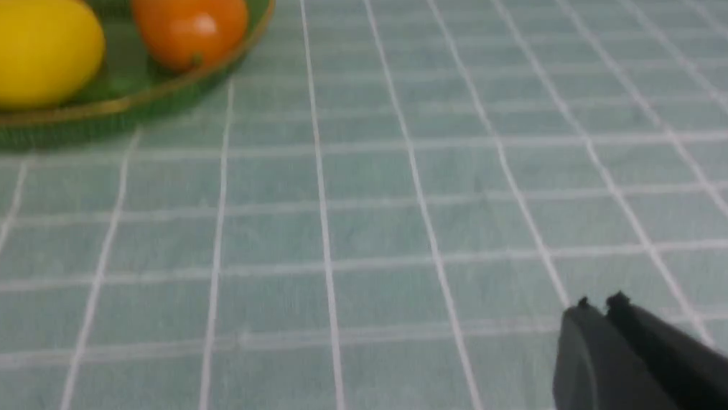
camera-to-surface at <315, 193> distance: 31.3 centimeters
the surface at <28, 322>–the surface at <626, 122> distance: 30.9 centimeters
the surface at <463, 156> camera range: 33.6 centimeters
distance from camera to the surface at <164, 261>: 27.9 centimeters
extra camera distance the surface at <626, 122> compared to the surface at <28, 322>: 10.6 centimeters
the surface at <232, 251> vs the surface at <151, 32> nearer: The surface at <232, 251>
